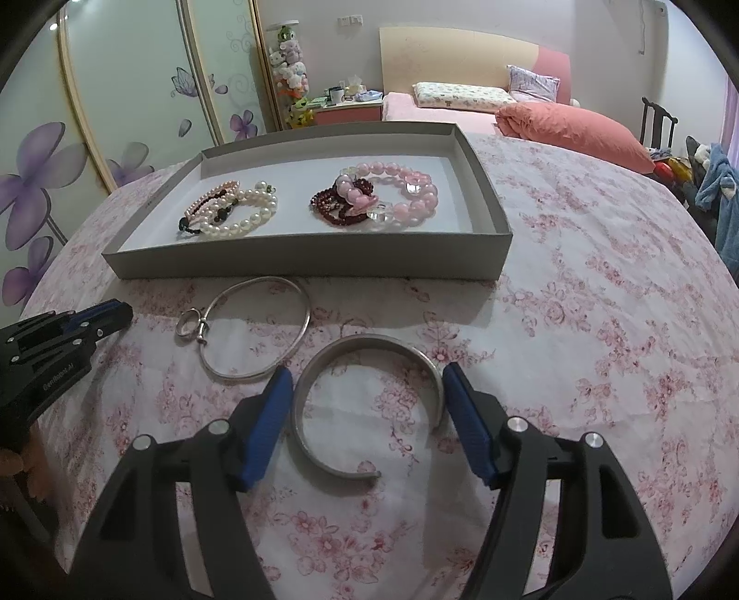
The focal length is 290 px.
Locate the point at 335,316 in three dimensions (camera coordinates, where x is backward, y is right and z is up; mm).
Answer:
(-153, -18, -8)

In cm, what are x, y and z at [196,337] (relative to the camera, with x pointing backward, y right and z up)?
(-15.1, -10.6, -2.2)

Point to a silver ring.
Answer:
(189, 325)

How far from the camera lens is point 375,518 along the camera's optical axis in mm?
88

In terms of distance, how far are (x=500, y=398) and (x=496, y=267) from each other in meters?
0.072

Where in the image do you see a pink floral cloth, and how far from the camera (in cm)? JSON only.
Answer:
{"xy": [577, 323], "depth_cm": 13.3}

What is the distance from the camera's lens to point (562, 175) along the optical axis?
0.820 ft

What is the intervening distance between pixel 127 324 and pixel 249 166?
23.6 centimetres

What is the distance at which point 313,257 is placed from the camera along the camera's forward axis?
156mm

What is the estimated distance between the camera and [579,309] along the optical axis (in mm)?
138

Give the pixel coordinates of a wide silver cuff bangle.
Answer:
[365,344]

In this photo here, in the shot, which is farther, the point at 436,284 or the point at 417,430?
the point at 436,284

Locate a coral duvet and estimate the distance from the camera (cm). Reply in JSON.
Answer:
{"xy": [572, 127], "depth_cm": 74.5}

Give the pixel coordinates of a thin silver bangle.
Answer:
[258, 330]

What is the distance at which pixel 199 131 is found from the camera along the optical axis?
1.115 m

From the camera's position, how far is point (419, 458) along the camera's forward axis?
0.339 feet

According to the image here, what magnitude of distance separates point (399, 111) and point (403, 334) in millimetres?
1650

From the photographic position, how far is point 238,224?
21.8cm

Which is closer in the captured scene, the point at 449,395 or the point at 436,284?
the point at 449,395

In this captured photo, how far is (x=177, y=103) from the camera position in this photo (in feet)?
2.920

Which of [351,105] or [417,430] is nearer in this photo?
[417,430]

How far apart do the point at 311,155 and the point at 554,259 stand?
26.9 cm
